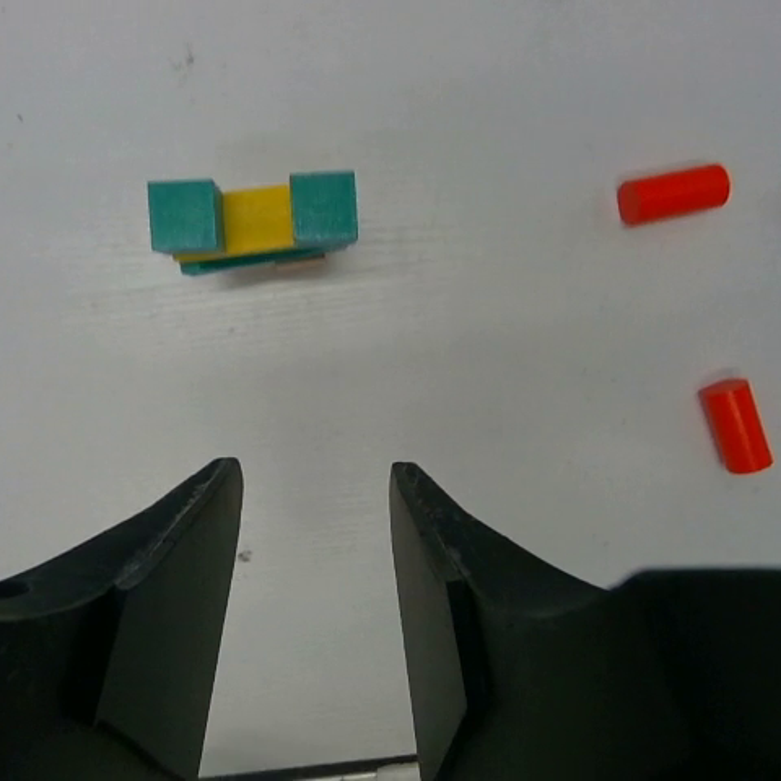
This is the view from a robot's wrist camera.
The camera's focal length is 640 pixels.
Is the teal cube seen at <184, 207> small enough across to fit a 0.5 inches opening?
no

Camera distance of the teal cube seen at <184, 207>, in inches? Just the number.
9.3

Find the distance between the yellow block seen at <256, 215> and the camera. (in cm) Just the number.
26.1

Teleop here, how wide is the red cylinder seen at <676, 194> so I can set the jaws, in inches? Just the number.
0.9

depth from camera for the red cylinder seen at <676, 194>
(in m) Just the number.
0.329

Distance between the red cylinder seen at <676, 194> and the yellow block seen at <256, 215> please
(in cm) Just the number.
22.3

